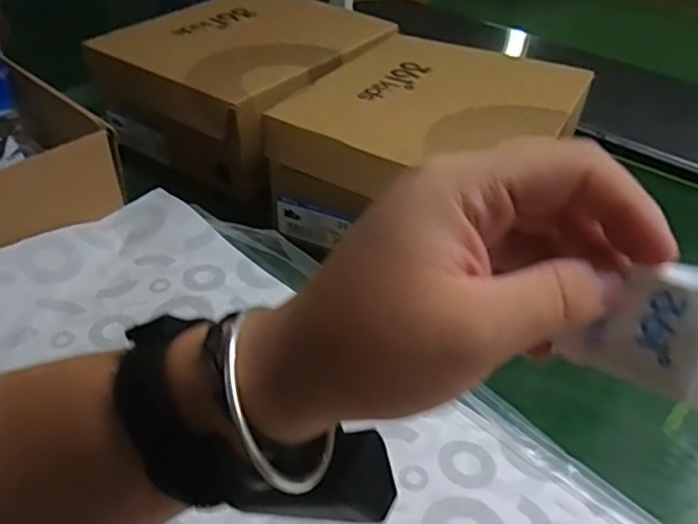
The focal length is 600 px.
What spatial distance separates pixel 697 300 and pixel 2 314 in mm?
444

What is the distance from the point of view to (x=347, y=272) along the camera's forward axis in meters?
0.16

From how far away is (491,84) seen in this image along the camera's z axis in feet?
2.13

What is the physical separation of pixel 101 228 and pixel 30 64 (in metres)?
1.01

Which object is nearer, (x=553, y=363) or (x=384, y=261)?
(x=384, y=261)

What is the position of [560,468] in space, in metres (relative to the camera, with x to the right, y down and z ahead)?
(0.138, 0.135, 0.387)

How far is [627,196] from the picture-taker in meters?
0.15

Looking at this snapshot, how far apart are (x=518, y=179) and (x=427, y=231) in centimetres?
2.6

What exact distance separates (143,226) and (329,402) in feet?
1.37

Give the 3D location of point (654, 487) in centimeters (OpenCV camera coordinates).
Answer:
(22.0, 16.3, 42.9)

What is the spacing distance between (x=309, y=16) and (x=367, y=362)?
70.4cm

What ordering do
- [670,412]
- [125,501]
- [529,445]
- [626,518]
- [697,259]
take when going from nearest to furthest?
[125,501]
[626,518]
[529,445]
[670,412]
[697,259]

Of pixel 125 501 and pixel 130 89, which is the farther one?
pixel 130 89

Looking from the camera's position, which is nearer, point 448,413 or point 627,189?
point 627,189

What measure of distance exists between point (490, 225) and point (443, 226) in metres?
0.01

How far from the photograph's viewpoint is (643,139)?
0.80 metres

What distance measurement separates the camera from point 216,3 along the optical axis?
821 mm

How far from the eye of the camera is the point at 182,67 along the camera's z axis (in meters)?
0.67

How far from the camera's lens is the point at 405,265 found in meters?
0.16

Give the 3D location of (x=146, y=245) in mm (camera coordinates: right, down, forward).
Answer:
(-177, -13, 520)

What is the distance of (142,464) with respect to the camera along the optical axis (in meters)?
0.19

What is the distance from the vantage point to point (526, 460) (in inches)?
15.31

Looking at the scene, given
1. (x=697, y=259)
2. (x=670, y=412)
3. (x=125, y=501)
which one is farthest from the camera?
(x=697, y=259)
